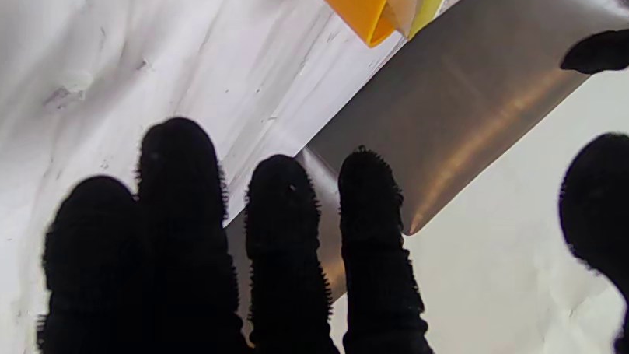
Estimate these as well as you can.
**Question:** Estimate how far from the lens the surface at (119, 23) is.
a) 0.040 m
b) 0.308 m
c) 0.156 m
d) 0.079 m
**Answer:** c

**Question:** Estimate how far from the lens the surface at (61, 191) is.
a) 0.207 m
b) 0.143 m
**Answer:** a

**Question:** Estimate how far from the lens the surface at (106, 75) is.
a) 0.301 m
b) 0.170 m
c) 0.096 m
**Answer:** b

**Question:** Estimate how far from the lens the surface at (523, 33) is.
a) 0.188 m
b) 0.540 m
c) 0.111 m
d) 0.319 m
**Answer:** b

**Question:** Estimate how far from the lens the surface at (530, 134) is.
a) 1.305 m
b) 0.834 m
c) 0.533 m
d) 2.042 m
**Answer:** c

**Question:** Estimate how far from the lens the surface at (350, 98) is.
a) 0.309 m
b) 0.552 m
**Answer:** b

